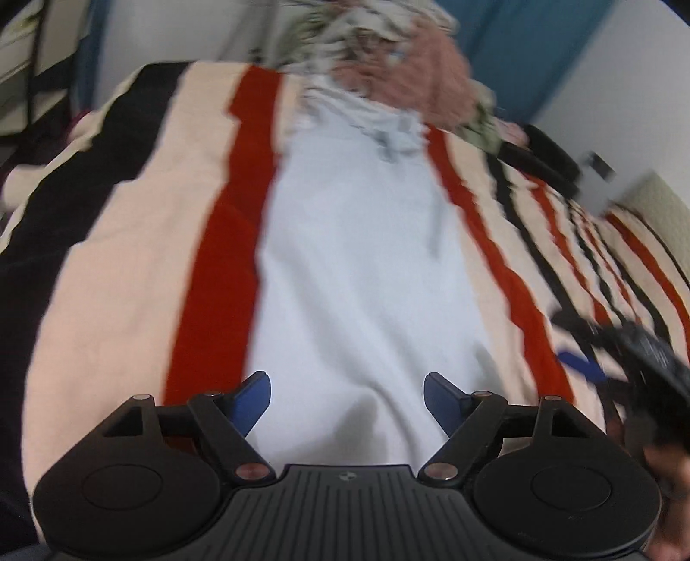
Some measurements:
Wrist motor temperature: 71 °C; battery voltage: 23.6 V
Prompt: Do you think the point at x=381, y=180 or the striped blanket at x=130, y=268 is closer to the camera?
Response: The striped blanket at x=130, y=268

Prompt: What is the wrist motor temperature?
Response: The wrist motor temperature is 71 °C.

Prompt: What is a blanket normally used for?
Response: It is used to keep someone warm, often in bed.

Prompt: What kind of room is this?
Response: Probably a bedroom.

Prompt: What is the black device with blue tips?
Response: It is a two-fingered robot gripper.

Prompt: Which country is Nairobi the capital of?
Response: Nairobi is the capital of Kenya.

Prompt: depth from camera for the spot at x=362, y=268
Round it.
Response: ~30 centimetres

